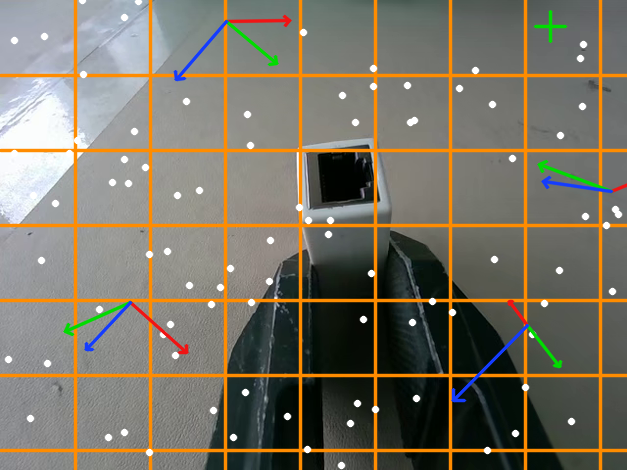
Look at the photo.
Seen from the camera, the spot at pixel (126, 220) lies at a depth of 4.7 inches.
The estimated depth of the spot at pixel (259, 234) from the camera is 4.4 inches.
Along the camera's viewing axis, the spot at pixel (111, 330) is 3.8 inches out.
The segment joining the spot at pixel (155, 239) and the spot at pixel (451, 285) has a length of 3.3 inches.
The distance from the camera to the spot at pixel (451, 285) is 2.7 inches.
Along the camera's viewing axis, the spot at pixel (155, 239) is 4.5 inches out.
